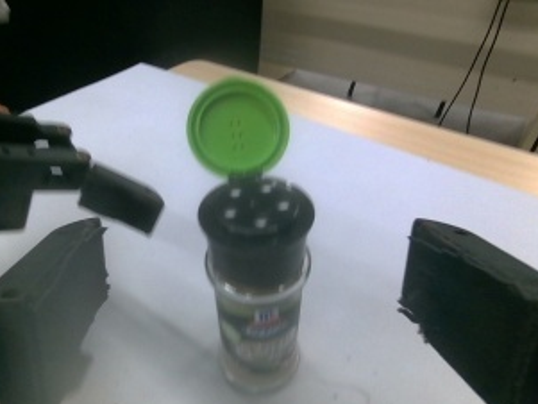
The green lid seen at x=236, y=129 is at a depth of 159 millimetres.
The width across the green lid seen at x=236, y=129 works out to 40 millimetres.
